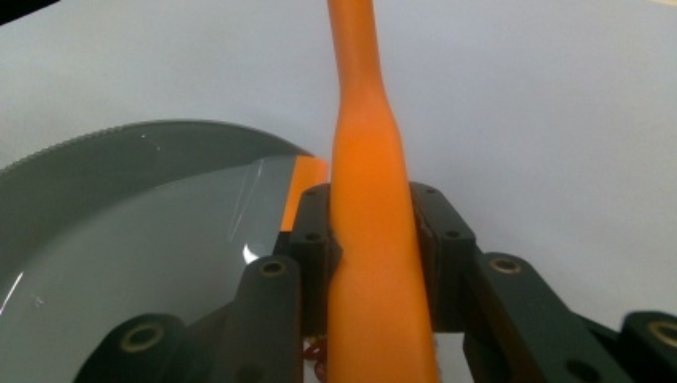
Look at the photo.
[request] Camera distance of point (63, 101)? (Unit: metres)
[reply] about 0.242 metres
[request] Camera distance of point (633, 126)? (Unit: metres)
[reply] about 0.190 metres
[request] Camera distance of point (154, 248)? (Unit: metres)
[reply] about 0.163 metres
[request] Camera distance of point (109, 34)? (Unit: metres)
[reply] about 0.294 metres
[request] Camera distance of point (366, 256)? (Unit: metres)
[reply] about 0.081 metres
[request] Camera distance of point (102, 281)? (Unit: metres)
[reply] about 0.151 metres
